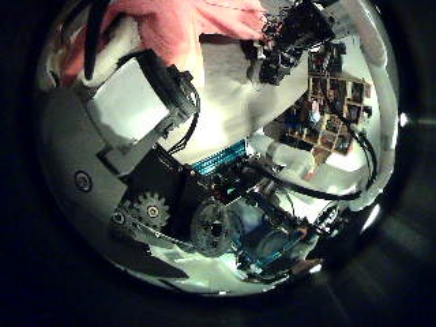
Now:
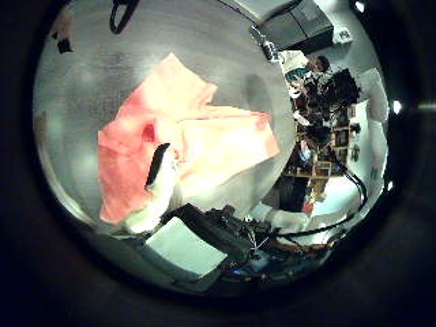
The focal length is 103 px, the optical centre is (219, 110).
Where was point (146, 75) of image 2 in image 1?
out of view
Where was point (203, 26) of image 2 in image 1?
out of view
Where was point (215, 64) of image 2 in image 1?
out of view
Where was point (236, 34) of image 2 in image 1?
out of view
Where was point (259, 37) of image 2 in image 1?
out of view
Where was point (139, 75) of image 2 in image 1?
out of view
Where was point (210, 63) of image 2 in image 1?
out of view
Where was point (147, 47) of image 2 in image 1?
out of view
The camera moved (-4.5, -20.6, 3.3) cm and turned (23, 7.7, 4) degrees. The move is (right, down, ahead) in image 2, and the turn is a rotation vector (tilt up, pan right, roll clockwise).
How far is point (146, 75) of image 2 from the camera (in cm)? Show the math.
Same point in image 1: out of view, so can't triangulate
Depth by eye ≈ 20.0 cm
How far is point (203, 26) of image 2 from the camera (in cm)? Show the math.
Same point in image 1: out of view, so can't triangulate
Depth by eye ≈ 33.4 cm
